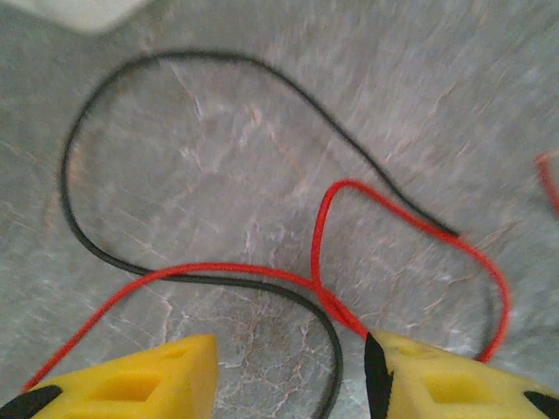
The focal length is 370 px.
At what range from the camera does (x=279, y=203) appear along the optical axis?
6.26 inches

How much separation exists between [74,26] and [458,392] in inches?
6.93

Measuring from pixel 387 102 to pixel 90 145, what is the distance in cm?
13.1

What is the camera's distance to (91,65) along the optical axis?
0.544ft

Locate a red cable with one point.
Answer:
(315, 232)

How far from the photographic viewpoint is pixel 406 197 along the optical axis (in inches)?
6.19

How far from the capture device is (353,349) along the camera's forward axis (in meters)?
0.154

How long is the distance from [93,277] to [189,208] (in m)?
0.051

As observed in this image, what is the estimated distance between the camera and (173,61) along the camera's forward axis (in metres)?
0.165

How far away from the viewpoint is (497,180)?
0.157 m

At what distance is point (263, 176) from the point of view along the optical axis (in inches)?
6.31

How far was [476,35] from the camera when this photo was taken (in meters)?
0.162

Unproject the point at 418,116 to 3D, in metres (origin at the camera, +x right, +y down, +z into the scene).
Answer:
(0.060, -0.040, 0.160)

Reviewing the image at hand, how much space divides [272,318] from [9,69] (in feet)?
0.527

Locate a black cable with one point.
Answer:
[74,222]

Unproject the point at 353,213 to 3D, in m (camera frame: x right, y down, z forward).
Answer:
(0.032, 0.002, 0.158)
